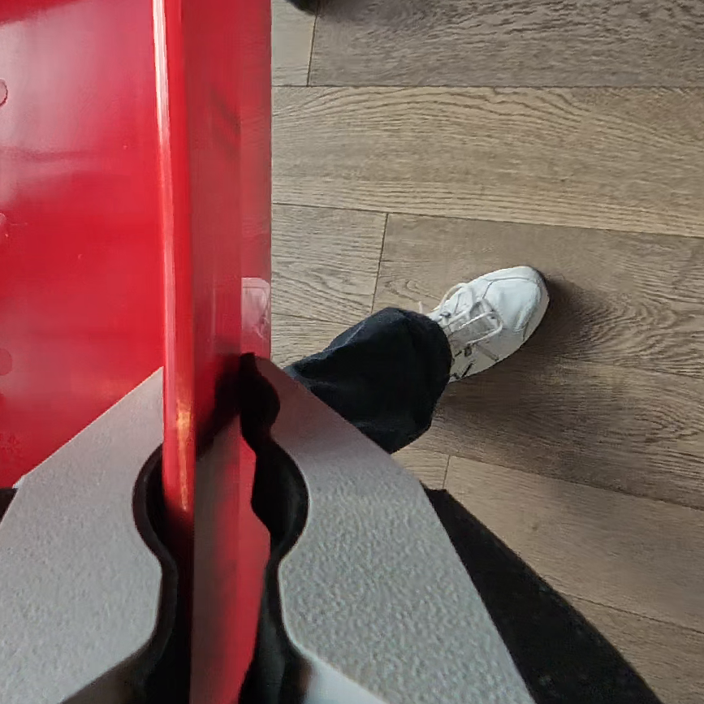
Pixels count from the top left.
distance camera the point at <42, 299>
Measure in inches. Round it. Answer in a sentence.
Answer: The point at <42, 299> lies at roughly 8 inches from the camera.
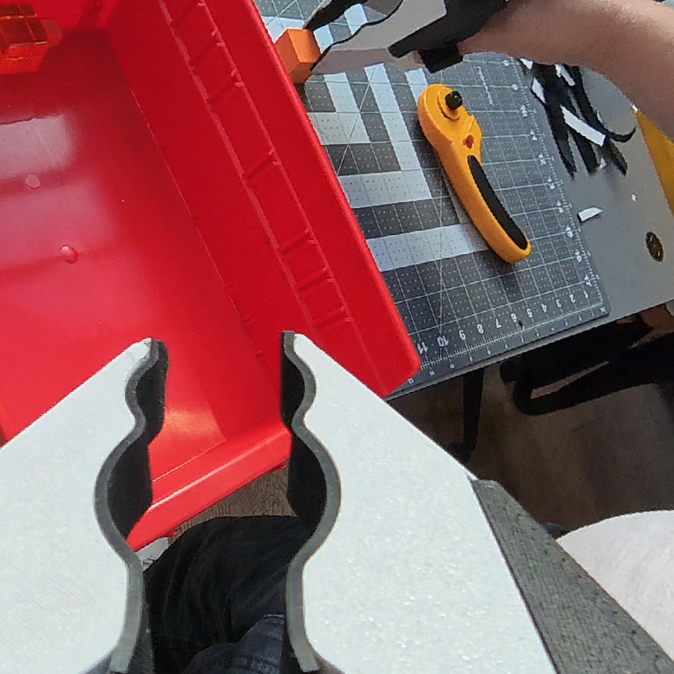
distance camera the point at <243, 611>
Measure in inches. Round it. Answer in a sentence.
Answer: The point at <243, 611> lies at roughly 20 inches from the camera.
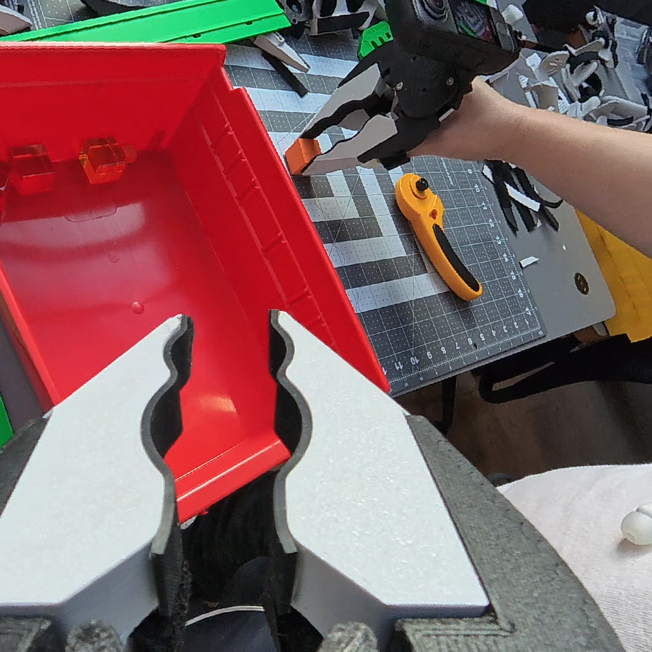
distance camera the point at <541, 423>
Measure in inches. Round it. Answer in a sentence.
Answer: The point at <541, 423> lies at roughly 85 inches from the camera.
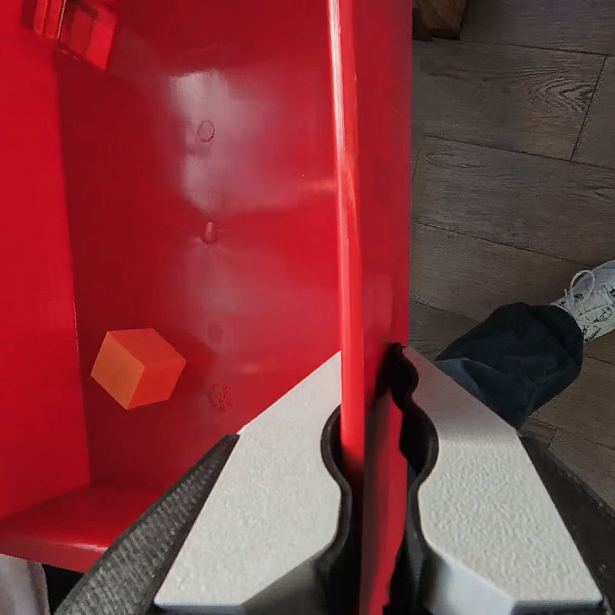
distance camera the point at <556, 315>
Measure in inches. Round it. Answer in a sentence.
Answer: The point at <556, 315> lies at roughly 27 inches from the camera.
